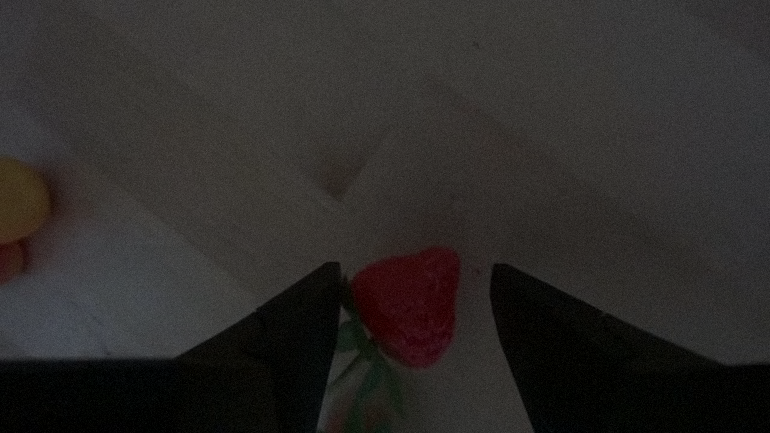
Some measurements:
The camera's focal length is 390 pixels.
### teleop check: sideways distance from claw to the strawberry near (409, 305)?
Left: 4 millimetres

